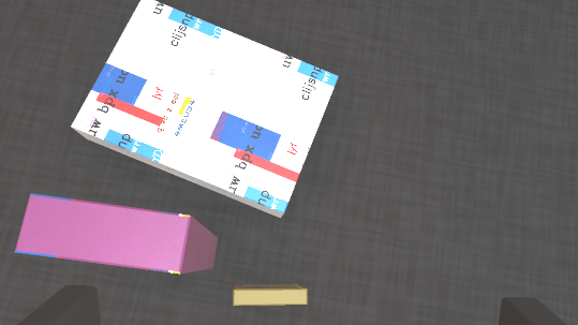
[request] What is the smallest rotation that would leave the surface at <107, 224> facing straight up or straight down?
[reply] 0 deg
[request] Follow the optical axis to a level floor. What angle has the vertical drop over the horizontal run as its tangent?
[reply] 75 deg
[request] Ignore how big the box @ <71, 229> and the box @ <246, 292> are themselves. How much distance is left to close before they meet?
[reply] 0.8 inches
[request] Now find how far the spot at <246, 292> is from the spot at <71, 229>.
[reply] 4.6 inches
